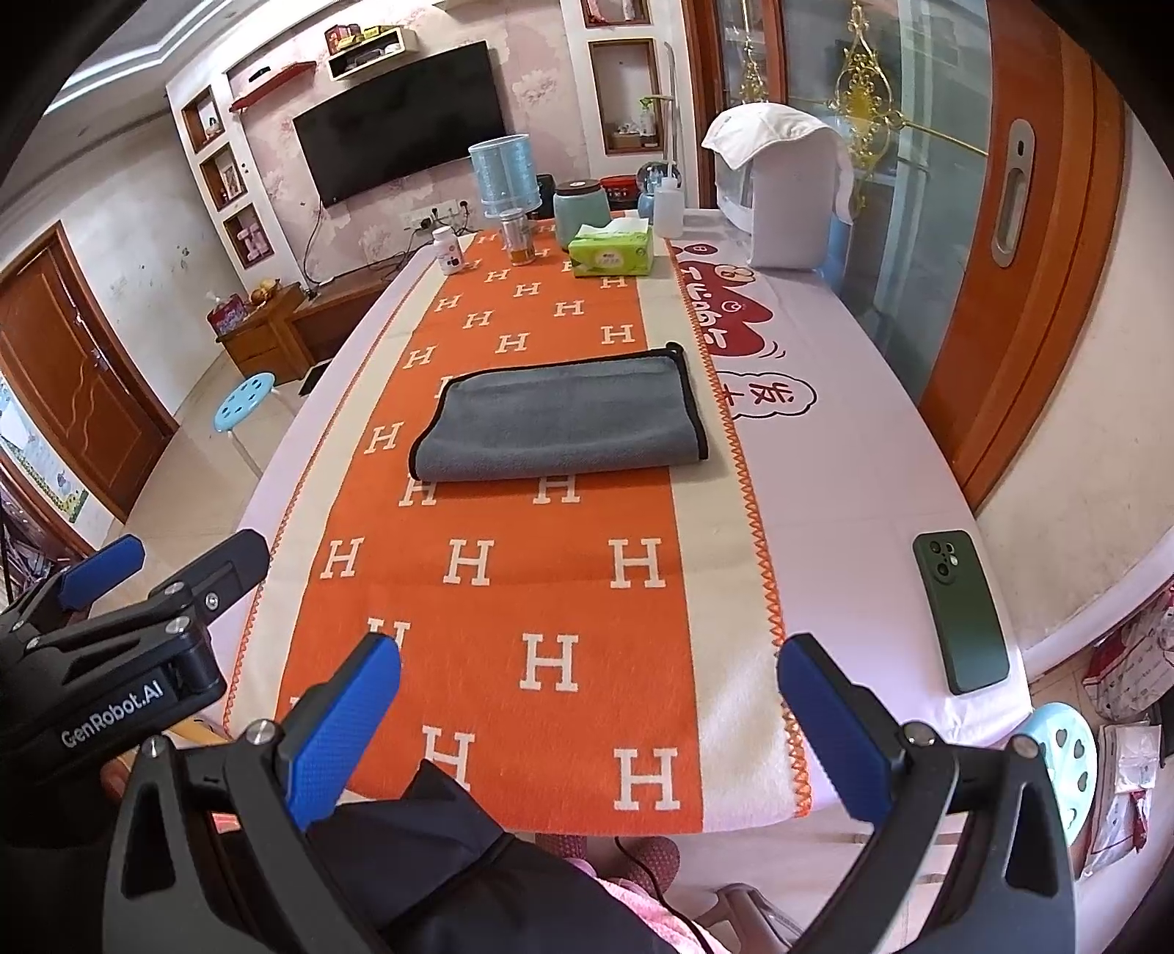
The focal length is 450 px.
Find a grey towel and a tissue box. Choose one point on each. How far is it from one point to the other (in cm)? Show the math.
Grey towel: pixel (625, 412), depth ≈ 46.5 cm
Tissue box: pixel (617, 249), depth ≈ 65.2 cm
Offset across the image ≈ 32.1 cm
Depth offset = 65.2 - 46.5 = 18.7 cm
Distance = sqrt(offset across the image^2 + depth offset^2) = sqrt(32.1^2 + 18.7^2) = 37.1 cm
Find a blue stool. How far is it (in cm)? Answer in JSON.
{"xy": [242, 402], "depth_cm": 126.2}
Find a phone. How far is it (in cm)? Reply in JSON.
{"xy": [952, 584], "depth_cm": 29.6}
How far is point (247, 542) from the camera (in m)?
0.119
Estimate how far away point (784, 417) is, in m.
0.451
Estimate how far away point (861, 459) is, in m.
0.404
